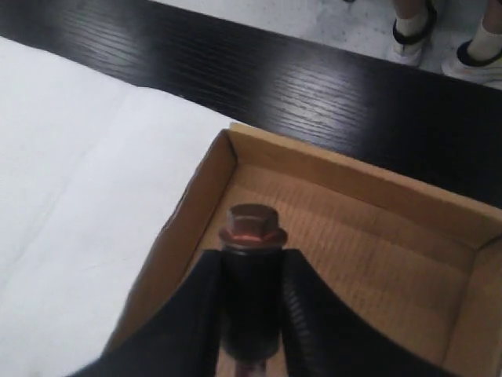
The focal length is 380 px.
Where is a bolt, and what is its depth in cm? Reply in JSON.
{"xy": [252, 228], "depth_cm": 10.6}
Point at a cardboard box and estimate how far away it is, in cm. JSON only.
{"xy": [409, 250], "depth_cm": 22.4}
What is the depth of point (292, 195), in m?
0.247
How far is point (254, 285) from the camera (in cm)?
10.4
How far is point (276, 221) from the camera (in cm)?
11.1
